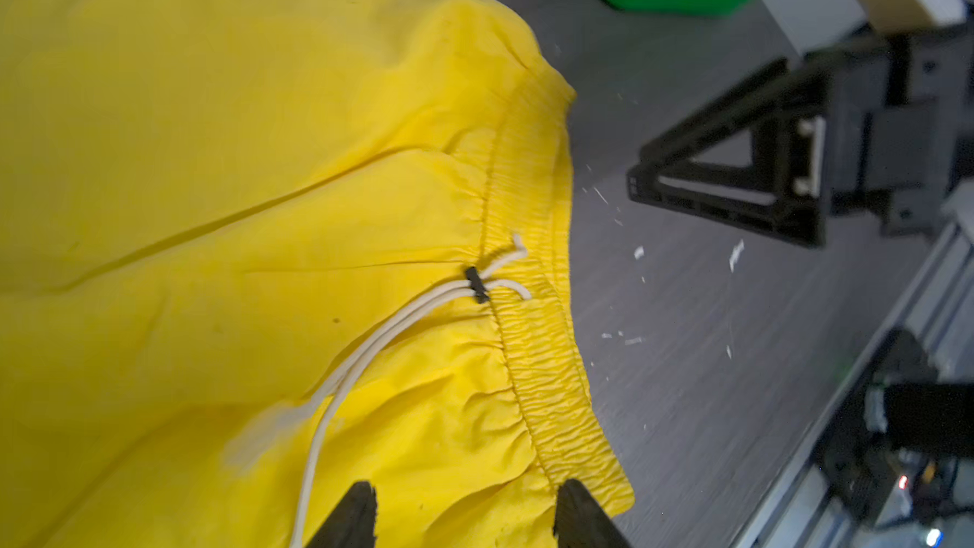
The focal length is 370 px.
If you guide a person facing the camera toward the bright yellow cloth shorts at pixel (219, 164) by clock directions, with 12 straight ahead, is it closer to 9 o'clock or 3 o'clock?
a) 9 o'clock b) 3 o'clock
b) 3 o'clock
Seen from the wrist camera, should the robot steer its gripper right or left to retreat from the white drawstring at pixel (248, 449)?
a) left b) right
b) right
